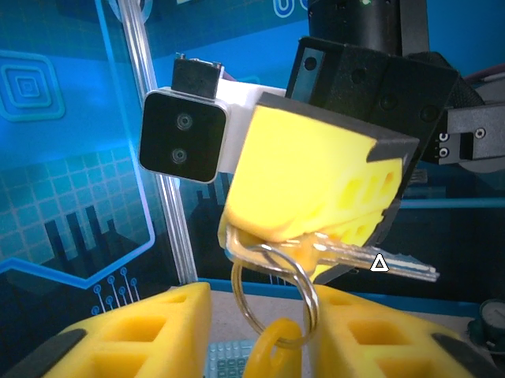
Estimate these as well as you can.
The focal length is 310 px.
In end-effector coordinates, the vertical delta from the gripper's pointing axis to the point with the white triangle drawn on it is 2 cm up.
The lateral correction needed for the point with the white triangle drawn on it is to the right.
